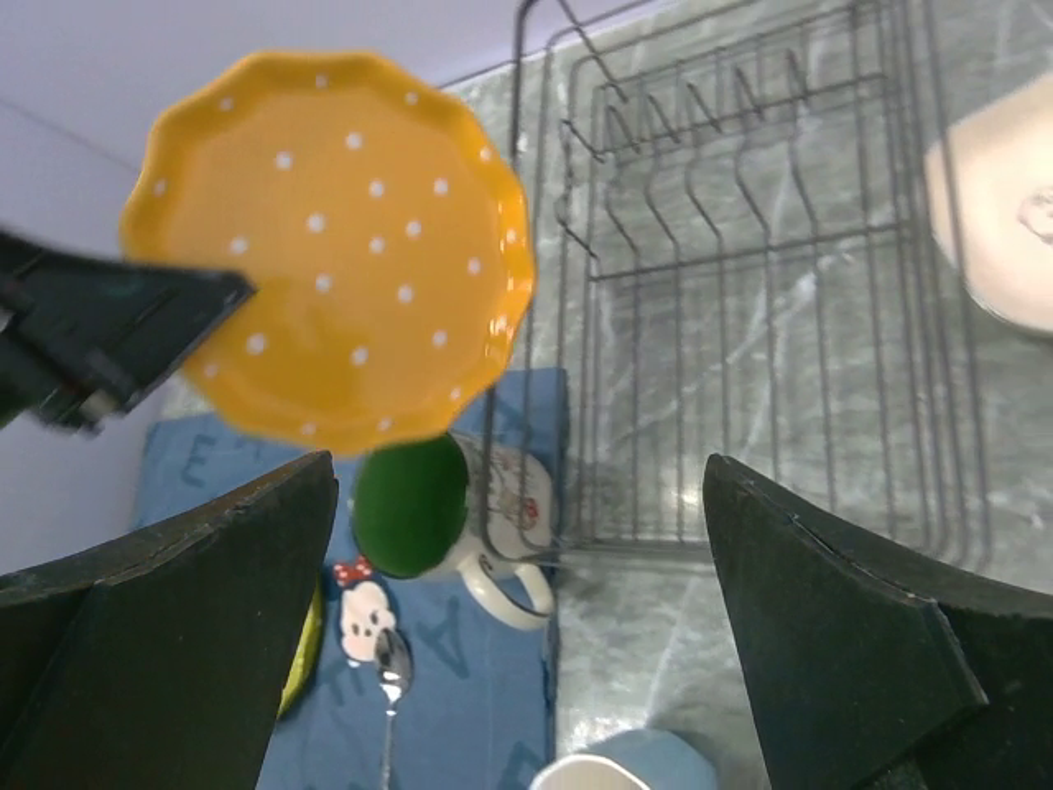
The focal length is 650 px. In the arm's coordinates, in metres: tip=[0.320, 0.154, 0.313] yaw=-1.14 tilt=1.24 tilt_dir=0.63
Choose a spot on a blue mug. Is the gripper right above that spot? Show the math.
Blue mug: at (637, 757)
Where the gripper would land: (790, 550)
Offset right in the picture: about -0.065 m
Offset up in the picture: about -0.104 m
Picture right, in the arm's axes = (cos(yaw), sin(yaw)) = (cos(-1.14), sin(-1.14)) = (0.418, -0.909)
Picture up, in the arm's axes = (-sin(yaw), cos(yaw)) = (0.909, 0.418)
Move = offset right * picture right + offset up * picture up = -0.065 * (0.418, -0.909) + (-0.104) * (0.909, 0.418) = (-0.122, 0.016) m
New position = tip + move = (0.320, 0.154) + (-0.122, 0.016) = (0.198, 0.170) m
Length of the move = sqrt((-0.122)^2 + 0.016^2) = 0.123 m
Lined up (within 0.02 m)? 0.123 >= 0.02, so no
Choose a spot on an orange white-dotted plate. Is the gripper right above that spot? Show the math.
Orange white-dotted plate: at (326, 176)
Where the gripper would land: (790, 550)
Offset right in the picture: about -0.151 m
Offset up in the picture: about 0.172 m
Picture right, in the arm's axes = (cos(yaw), sin(yaw)) = (cos(-1.14), sin(-1.14)) = (0.418, -0.909)
Picture up, in the arm's axes = (-sin(yaw), cos(yaw)) = (0.909, 0.418)
Move = offset right * picture right + offset up * picture up = -0.151 * (0.418, -0.909) + 0.172 * (0.909, 0.418) = (0.093, 0.209) m
New position = tip + move = (0.320, 0.154) + (0.093, 0.209) = (0.413, 0.363) m
Length of the move = sqrt(0.093^2 + 0.209^2) = 0.229 m
Lined up (within 0.02 m)? 0.229 >= 0.02, so no
